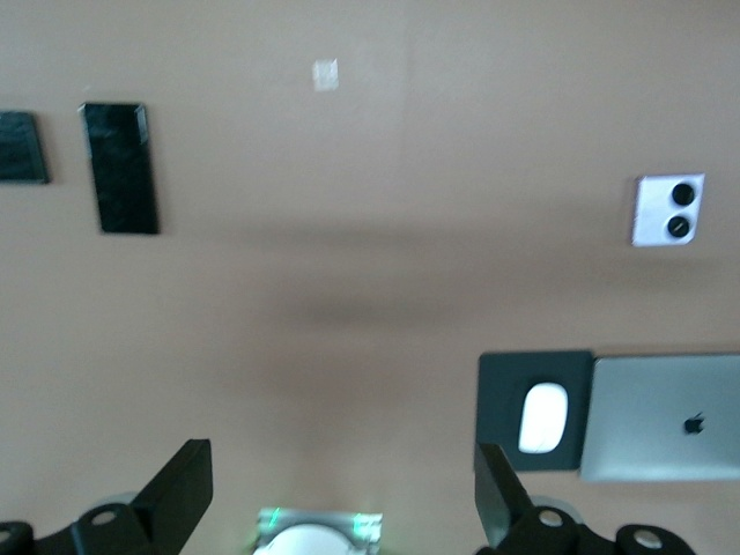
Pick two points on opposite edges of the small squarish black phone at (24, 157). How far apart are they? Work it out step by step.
Physical size ≈ 8.3 cm
Edges: (24, 111), (24, 183)
Size in pixels = 183 - 111 = 72 px
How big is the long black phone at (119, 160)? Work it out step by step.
Physical size ≈ 15.5 cm
Edges: (112, 103), (128, 234)
Size in pixels = √((128 - 112)² + (234 - 103)²) = 132 px
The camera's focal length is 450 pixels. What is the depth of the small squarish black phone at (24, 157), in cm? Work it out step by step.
Distance from the camera = focal length × physical size / size in pixels = 450 × 8.3 / 72 = 51.9 cm
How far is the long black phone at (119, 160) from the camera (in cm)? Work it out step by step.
Distance from the camera = focal length × physical size / size in pixels = 450 × 15.5 / 132 = 52.8 cm
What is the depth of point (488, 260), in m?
0.579
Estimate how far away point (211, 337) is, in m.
0.613
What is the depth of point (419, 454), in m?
0.673
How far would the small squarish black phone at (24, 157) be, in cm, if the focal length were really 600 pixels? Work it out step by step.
Distance from the camera = focal length × physical size / size in pixels = 600 × 8.3 / 72 = 69.2 cm
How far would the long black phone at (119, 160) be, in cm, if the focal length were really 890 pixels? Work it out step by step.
Distance from the camera = focal length × physical size / size in pixels = 890 × 15.5 / 132 = 104.5 cm
